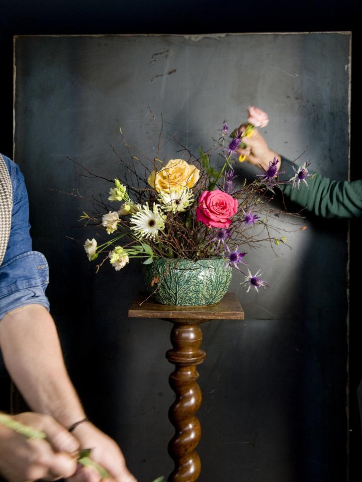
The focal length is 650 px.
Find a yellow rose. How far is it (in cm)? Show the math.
Position in the image: (174, 176)
Endpoints: (148, 182), (199, 170)
Apparent span = √((199 − 148)² + (182 − 170)²) = 52 px
Actual span ≈ 12.3 cm
Distance = focal length × actual span / apparent span = 650 × 12.3 / 52 = 153.8 cm
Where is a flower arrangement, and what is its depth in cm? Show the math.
Position in the image: (190, 205)
Endpoints: (87, 223), (304, 181)
Apparent span = √((304 − 87)² + (223 − 181)²) = 221 px
Actual span ≈ 54.0 cm
Distance = focal length × actual span / apparent span = 650 × 54.0 / 221 = 158.8 cm
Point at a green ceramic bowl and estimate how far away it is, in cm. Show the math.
Position in the image: (187, 280)
Endpoints: (144, 279), (230, 280)
Apparent span = √((230 − 144)² + (280 − 279)²) = 86 px
Actual span ≈ 20.4 cm
Distance = focal length × actual span / apparent span = 650 × 20.4 / 86 = 154.2 cm
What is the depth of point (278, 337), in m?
1.910
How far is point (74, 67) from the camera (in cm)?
191.4
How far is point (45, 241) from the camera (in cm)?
194.4
